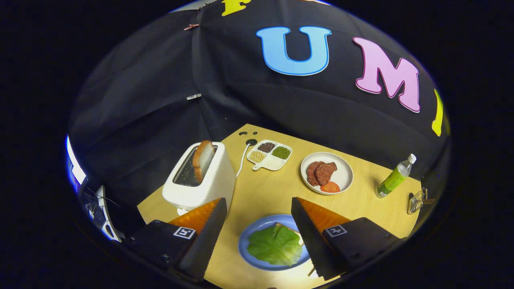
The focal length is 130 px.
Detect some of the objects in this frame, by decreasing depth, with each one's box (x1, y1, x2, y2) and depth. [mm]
1. white divided dish: [247, 140, 293, 171], 495 mm
2. white divided dish: [300, 152, 353, 195], 415 mm
3. brown meat patty: [314, 162, 337, 186], 408 mm
4. brown meat patty: [306, 161, 326, 186], 407 mm
5. orange tomato slice: [320, 181, 341, 193], 381 mm
6. bread slice: [192, 140, 215, 183], 274 mm
7. white toaster: [162, 142, 236, 215], 230 mm

